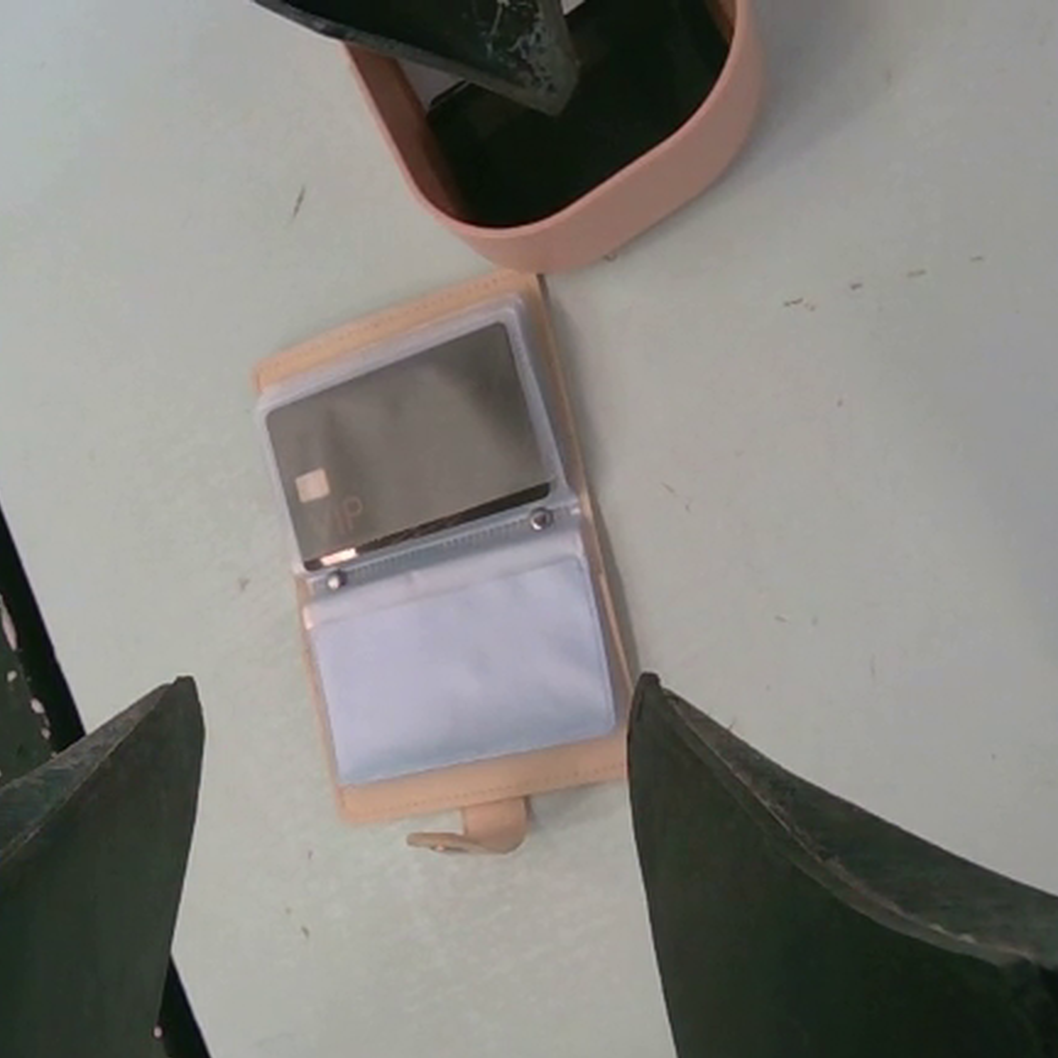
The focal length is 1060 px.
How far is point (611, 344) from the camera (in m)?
0.315
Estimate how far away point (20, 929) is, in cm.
8.1
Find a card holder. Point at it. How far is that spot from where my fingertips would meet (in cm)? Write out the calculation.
Where the fingertips would meet: pixel (411, 708), depth ≈ 14.9 cm
Card holder: pixel (468, 662), depth ≈ 31.6 cm
Ahead = object depth - fingertip depth = 31.6 - 14.9 = 16.7 cm
Right of the fingertips ≈ 1.5 cm
Down from the fingertips ≈ 0.5 cm
Straight-line distance = √(ahead² + right² + down²) = √(16.7² + 1.5² + 0.5²) = 16.8 cm
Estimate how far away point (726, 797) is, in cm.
10.4
